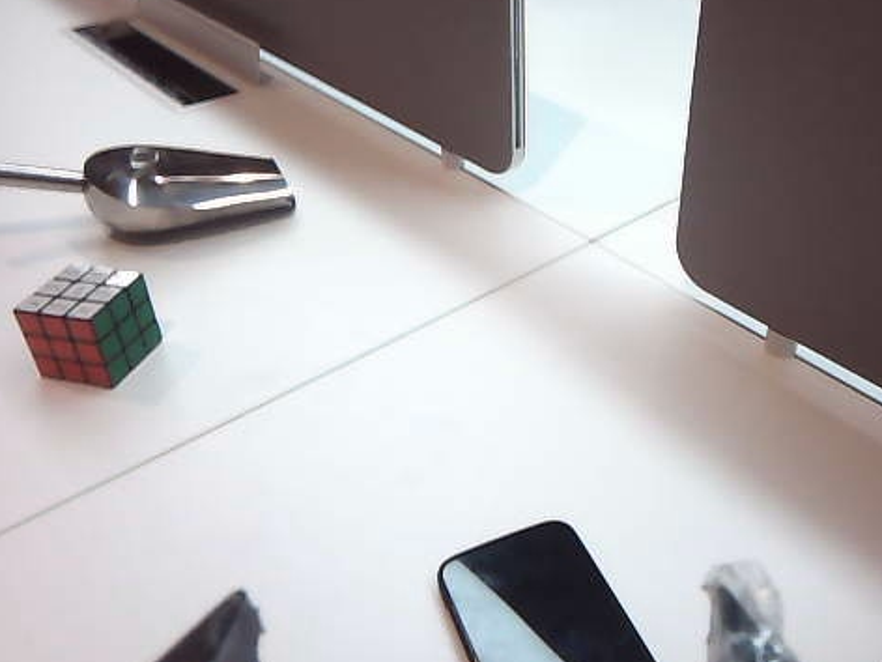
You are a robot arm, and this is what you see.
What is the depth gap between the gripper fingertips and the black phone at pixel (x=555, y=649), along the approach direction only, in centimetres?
19.8 cm
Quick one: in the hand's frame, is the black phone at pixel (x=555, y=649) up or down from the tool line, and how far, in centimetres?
29.8 cm down
